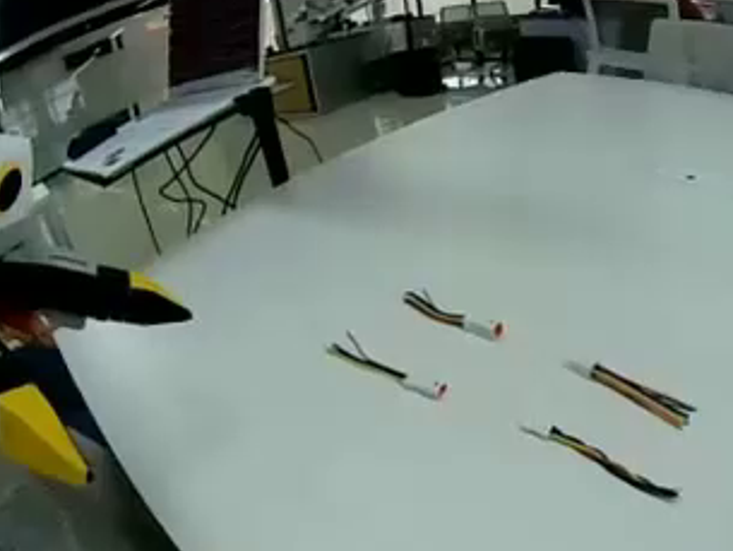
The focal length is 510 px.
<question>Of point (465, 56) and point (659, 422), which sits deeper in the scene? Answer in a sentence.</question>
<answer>Looking at point (465, 56) and point (659, 422), the one further back is point (465, 56).</answer>
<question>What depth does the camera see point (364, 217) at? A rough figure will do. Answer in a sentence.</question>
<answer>From where the picture was taken, point (364, 217) is about 22 inches away.</answer>
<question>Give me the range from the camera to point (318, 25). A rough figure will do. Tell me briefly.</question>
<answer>The image puts point (318, 25) at a depth of 200 inches.</answer>
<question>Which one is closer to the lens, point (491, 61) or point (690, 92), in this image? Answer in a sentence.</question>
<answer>The nearer to the camera, of point (491, 61) and point (690, 92), is point (690, 92).</answer>
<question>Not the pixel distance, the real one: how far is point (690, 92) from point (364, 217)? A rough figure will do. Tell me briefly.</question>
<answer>The straight-line distance between point (690, 92) and point (364, 217) is 33 inches.</answer>
